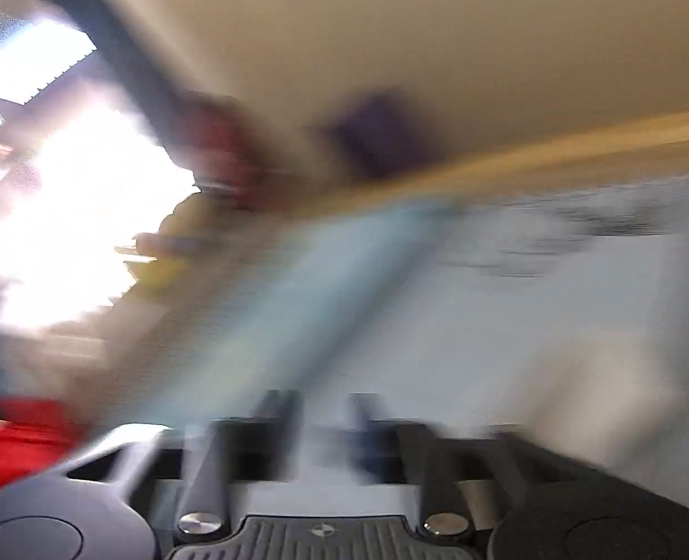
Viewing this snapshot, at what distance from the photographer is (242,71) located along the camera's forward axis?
1.155 m

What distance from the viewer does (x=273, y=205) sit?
3.996ft

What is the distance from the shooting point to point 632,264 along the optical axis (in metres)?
0.274

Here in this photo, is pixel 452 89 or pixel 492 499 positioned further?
pixel 452 89

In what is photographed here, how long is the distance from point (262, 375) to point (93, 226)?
5.425ft

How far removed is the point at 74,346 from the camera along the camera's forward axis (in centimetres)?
105.4

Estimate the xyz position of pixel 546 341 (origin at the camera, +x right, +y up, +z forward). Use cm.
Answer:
(15.0, -4.3, 28.3)

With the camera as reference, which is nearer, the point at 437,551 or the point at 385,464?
the point at 437,551

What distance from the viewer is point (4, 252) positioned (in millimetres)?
1538

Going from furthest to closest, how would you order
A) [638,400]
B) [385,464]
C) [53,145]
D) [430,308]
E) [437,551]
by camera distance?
[53,145], [430,308], [638,400], [385,464], [437,551]

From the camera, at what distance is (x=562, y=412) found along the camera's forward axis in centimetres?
22.5

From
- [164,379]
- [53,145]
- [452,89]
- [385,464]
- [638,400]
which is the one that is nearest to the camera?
[385,464]

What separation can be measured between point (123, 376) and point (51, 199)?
1209 mm

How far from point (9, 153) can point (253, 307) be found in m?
1.834

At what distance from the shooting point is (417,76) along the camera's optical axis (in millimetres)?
957

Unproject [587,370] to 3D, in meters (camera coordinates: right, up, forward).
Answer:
(0.159, -0.056, 0.237)

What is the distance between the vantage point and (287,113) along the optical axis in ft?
3.985

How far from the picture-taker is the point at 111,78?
146.4 cm

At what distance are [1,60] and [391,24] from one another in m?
2.044

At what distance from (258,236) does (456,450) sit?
1.169m

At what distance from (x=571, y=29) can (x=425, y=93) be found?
440 mm

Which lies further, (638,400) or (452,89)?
(452,89)

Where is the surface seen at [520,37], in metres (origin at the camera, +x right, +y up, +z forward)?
(0.358, 0.492, 0.689)
